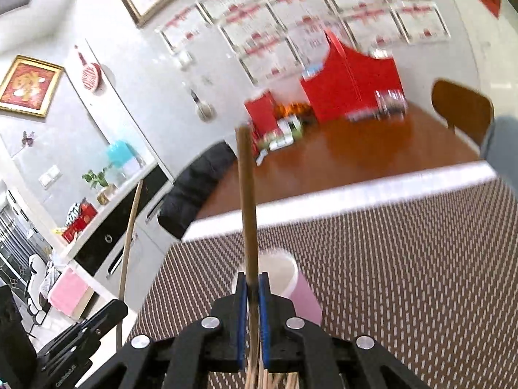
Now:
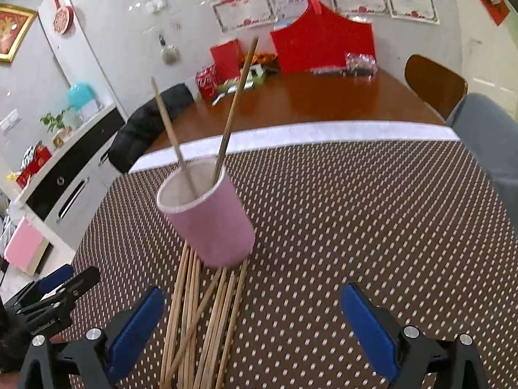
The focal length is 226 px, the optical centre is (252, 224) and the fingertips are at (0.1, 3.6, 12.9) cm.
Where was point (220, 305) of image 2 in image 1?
[294, 380]
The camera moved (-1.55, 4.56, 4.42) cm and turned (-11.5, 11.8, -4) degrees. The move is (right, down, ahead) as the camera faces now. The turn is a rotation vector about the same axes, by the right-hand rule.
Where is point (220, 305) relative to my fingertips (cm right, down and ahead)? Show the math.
Same point in image 1: (294, 380)
Lens distortion: too large to triangulate
Depth by eye ≈ 24.0 cm
Right of the camera ≈ -3.6 cm
Down from the camera ≈ 9.1 cm
Offset = (right, down, depth) - fingertips = (-3.6, 9.1, 24.0) - (0.1, 3.6, 12.9) = (-3.7, 5.5, 11.1) cm
Between the fingers? no
